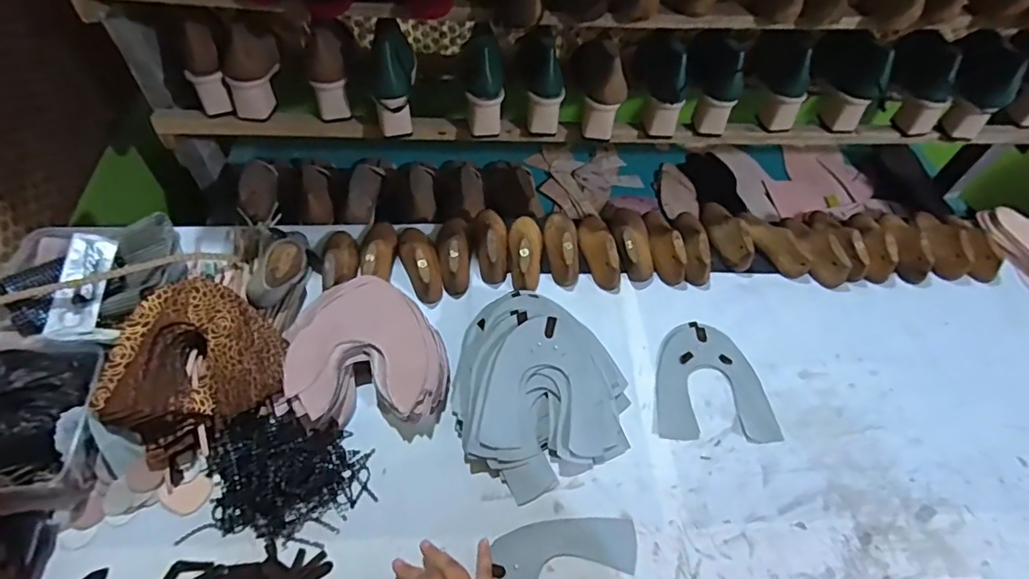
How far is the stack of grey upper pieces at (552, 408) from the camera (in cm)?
66.6
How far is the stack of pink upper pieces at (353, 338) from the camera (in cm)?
67.9
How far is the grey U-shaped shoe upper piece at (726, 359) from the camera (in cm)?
71.5
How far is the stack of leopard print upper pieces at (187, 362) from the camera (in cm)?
63.8
